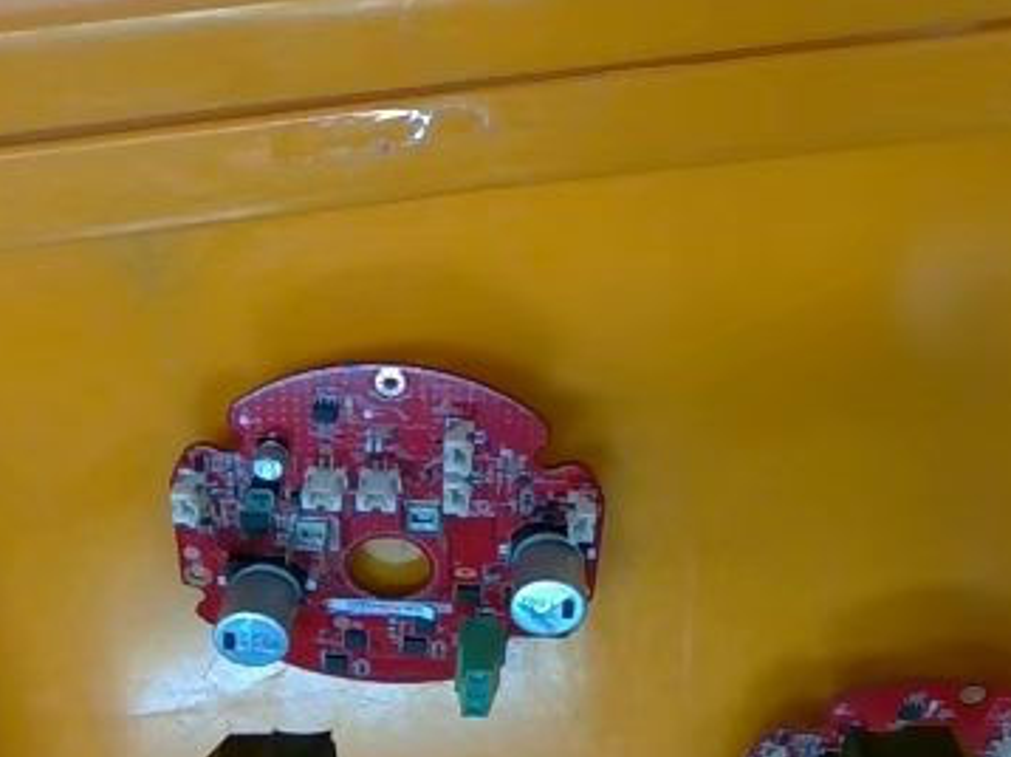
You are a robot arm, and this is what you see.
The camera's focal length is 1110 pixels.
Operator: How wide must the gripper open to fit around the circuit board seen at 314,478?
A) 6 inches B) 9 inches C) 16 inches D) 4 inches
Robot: D) 4 inches
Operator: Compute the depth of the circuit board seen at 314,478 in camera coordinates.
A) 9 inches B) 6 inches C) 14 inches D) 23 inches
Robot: A) 9 inches
